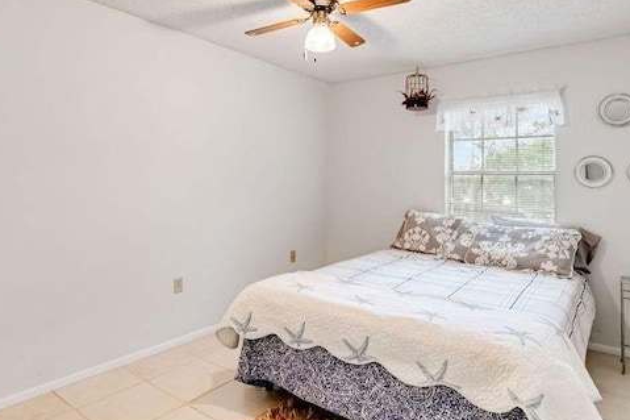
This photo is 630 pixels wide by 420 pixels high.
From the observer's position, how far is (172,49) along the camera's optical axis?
298cm

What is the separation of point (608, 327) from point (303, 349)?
2.40 meters

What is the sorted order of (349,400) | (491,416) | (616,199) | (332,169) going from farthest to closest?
(332,169) > (616,199) > (349,400) > (491,416)

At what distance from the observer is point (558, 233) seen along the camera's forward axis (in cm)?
294

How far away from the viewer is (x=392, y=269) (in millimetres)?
2881

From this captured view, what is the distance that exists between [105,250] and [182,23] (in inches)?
63.5

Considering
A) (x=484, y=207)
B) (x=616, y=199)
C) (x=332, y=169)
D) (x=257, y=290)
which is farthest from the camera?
(x=332, y=169)

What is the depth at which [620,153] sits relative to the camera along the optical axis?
9.66ft

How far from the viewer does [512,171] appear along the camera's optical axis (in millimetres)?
3426

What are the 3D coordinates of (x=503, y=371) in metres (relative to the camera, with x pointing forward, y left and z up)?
(1.54, -0.70, -0.60)

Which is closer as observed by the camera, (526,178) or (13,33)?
(13,33)

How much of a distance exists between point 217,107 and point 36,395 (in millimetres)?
2250

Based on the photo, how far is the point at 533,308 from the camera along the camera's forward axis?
2.02 metres

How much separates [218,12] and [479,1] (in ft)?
5.23

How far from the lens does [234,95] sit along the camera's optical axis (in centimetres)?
346

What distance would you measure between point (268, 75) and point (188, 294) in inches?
80.3

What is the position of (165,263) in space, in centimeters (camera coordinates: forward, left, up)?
(302, 109, -39)

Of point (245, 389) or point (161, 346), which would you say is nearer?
point (245, 389)

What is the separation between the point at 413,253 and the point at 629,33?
218 centimetres

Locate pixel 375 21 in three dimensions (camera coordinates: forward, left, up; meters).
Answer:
(2.71, -0.40, 1.24)

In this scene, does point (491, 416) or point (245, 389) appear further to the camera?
point (245, 389)

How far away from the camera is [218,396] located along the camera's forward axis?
2386mm

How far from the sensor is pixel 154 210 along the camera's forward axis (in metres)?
2.94
